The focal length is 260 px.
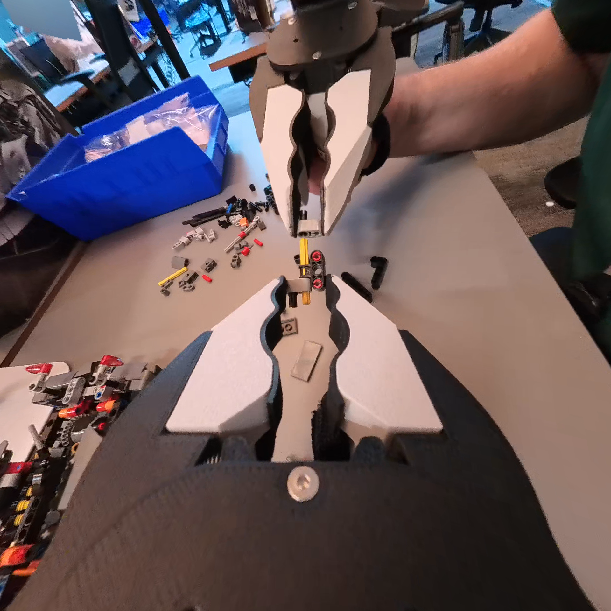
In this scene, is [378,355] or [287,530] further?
[378,355]

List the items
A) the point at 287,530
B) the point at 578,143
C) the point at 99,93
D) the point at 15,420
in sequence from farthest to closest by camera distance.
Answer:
the point at 99,93, the point at 578,143, the point at 15,420, the point at 287,530

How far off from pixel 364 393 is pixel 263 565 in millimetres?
42

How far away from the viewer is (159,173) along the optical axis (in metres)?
0.361

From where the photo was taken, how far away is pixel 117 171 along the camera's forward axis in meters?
0.349

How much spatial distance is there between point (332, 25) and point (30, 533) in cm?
37.9

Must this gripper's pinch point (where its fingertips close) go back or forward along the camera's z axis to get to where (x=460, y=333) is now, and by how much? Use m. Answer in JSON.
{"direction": "forward", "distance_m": 0.039}

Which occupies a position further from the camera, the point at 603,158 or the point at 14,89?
the point at 14,89

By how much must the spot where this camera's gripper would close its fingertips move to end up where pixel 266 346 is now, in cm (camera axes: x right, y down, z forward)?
(-1.4, 3.0, -6.3)

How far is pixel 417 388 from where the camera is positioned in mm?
72

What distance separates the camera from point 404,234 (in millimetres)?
256

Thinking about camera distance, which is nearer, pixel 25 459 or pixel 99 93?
pixel 25 459

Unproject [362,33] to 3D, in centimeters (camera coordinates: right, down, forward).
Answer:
(3.4, -16.4, 15.4)

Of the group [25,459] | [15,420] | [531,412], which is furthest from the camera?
[15,420]

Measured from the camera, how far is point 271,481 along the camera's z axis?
0.049 m

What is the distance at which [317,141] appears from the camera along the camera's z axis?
0.641ft

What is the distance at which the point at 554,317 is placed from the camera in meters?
0.179

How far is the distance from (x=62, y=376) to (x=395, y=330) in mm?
299

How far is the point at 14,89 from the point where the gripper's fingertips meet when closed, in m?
0.618

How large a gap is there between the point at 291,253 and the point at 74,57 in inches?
134.07

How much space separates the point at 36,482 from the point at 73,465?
0.078ft

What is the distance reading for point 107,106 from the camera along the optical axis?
1.738 meters

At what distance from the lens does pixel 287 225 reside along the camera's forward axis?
0.490ft

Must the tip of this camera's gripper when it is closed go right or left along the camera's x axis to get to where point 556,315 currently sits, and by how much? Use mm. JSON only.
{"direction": "right", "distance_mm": 175}

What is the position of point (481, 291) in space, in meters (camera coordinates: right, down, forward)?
(0.139, -0.011, 0.203)

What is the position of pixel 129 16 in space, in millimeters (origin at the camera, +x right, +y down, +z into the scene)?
(-1649, -2707, 2400)

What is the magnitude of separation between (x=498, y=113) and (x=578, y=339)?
0.742 ft
